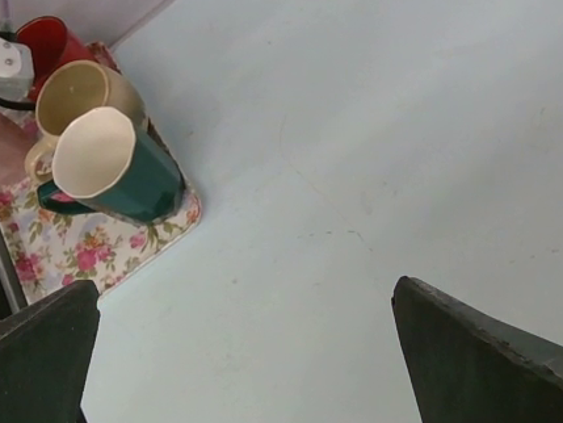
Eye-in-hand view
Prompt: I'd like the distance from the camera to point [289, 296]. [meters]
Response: 0.448

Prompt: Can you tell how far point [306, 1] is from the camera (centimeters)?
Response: 55.1

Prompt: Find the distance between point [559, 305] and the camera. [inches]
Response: 15.2

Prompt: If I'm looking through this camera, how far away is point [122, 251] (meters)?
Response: 0.511

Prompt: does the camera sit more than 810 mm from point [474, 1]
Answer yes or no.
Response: No.

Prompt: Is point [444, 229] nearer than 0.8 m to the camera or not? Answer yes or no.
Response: Yes.

